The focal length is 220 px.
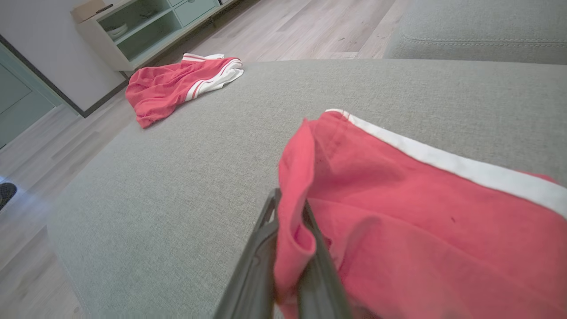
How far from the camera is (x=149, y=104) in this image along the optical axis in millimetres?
399

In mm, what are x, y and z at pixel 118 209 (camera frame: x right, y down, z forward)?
(-220, 43, 285)

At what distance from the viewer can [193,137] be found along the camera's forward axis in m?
0.316

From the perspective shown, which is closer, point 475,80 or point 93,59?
point 475,80

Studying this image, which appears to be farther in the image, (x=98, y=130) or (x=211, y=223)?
(x=98, y=130)

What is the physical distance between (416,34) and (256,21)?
1907 mm

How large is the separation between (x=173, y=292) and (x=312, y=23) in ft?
5.764

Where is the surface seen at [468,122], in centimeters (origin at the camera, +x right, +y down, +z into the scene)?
(16.4, -4.9, 18.9)

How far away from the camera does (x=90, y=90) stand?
66.51 inches

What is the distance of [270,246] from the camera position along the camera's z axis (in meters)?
0.073

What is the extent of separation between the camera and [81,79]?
1623 millimetres

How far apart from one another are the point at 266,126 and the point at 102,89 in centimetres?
218.7

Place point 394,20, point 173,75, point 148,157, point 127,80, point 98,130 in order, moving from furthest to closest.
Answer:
point 127,80 → point 98,130 → point 394,20 → point 173,75 → point 148,157

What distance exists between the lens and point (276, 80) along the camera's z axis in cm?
35.1

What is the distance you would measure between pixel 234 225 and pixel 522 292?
194mm

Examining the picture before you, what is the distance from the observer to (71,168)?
1.252m

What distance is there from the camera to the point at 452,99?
0.213 m

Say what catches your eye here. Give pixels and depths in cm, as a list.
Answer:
- red garment [398, 200]: 14.7 cm
